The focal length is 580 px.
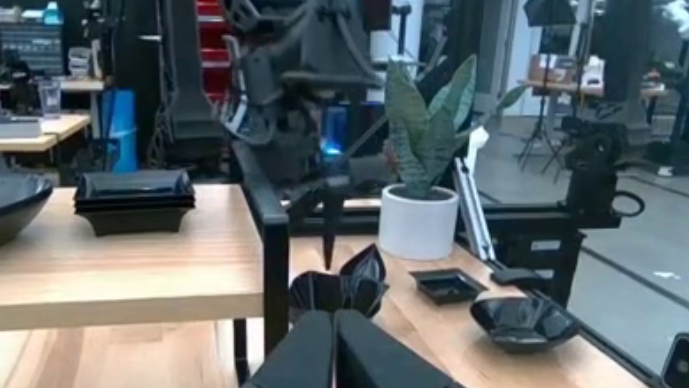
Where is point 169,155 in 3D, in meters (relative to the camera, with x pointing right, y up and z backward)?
(-0.216, 0.048, -0.690)

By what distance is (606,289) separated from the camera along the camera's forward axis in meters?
2.621

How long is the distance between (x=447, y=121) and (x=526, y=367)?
0.305 meters

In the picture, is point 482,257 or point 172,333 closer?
point 172,333

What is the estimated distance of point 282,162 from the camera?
0.497 metres

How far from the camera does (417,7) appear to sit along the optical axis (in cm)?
386.7

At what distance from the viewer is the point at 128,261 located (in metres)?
0.264

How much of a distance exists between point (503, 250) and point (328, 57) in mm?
466

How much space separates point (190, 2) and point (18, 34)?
3598 mm

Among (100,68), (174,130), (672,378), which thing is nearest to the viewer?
(672,378)

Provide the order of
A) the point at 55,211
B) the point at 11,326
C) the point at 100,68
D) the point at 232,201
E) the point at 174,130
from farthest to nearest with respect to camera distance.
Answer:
the point at 100,68
the point at 174,130
the point at 232,201
the point at 55,211
the point at 11,326

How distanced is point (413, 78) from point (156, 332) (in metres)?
0.453

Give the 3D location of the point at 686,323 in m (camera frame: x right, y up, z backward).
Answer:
(1.329, -0.511, -2.351)

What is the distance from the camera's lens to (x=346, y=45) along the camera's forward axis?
0.475m

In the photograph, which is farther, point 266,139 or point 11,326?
point 266,139

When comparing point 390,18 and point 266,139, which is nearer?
point 266,139

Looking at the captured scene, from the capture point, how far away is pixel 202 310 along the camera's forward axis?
23.7 centimetres

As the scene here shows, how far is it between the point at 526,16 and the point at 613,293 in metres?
2.183

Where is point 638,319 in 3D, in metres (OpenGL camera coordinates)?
(1.143, -0.497, -2.339)

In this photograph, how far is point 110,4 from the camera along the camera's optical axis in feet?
12.225

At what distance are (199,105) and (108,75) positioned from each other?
3.122 m

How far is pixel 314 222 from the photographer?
0.772 m

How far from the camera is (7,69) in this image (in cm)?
224.1
